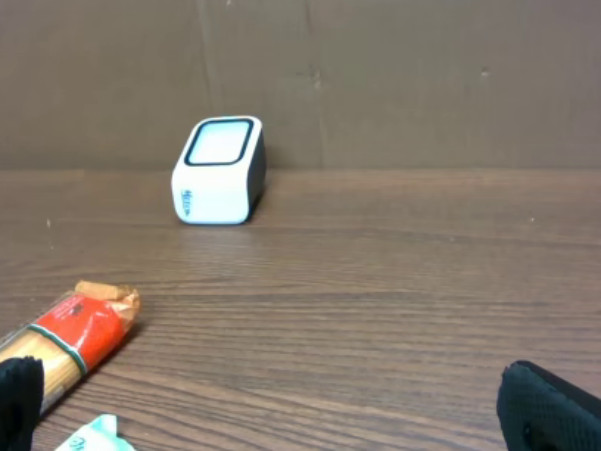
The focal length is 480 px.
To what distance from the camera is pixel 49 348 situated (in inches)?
12.92

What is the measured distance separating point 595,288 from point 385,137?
0.998 ft

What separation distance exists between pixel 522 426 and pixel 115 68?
704mm

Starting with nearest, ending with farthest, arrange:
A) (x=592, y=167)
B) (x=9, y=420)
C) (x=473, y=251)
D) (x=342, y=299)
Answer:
(x=9, y=420)
(x=342, y=299)
(x=473, y=251)
(x=592, y=167)

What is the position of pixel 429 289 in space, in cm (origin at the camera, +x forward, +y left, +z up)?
(40.3, -10.5, -5.2)

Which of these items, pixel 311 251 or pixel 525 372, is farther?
pixel 311 251

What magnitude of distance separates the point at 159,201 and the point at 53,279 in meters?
0.182

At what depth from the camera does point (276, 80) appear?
2.013 ft

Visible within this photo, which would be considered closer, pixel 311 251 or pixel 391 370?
pixel 391 370

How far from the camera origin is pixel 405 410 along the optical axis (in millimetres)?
301

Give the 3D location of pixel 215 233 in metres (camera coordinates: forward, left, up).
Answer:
(0.523, 0.094, -0.009)

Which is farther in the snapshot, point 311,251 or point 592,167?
point 592,167

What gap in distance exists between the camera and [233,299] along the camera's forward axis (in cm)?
41.5

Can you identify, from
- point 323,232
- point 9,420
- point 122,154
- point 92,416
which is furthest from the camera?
point 122,154

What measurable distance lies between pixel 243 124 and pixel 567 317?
0.384 metres

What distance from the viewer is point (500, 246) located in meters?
0.448

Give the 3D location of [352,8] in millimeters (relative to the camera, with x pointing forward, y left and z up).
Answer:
(547, -60, 251)

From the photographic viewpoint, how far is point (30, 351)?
326 millimetres

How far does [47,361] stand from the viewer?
0.320 meters

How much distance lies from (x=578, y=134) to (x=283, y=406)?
46.1cm

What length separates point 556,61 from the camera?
1.720ft

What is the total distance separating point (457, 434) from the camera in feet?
0.934

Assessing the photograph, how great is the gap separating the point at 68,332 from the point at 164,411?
0.096m
